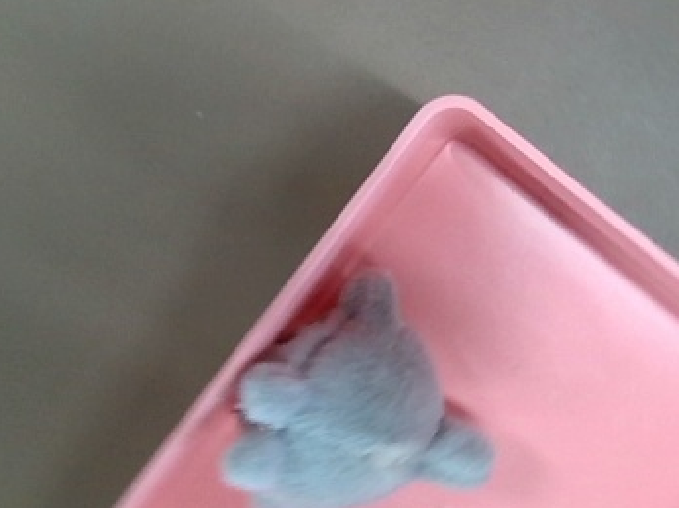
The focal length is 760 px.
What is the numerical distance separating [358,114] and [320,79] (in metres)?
0.023

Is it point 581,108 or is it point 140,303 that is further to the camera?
point 140,303

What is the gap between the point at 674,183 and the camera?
0.323 meters

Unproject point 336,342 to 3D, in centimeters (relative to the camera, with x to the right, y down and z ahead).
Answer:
(-0.1, 3.5, 29.9)

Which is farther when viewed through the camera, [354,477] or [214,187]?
[214,187]

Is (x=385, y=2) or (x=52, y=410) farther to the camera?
(x=52, y=410)

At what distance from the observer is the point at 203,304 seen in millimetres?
370

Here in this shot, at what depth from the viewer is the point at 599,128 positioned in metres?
0.326

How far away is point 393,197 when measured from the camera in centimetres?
34.1

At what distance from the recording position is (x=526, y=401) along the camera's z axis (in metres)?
0.349

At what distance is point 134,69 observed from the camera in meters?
0.359

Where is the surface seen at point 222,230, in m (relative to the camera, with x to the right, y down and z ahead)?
(-0.054, -0.011, 0.363)

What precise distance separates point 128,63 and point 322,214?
0.370 feet

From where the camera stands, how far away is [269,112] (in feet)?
1.150

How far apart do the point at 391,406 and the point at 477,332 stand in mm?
73

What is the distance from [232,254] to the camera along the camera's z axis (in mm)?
364

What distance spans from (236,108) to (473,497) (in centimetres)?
21.5

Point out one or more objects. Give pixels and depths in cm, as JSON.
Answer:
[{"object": "pink bin", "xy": [615, 448], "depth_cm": 34.5}]
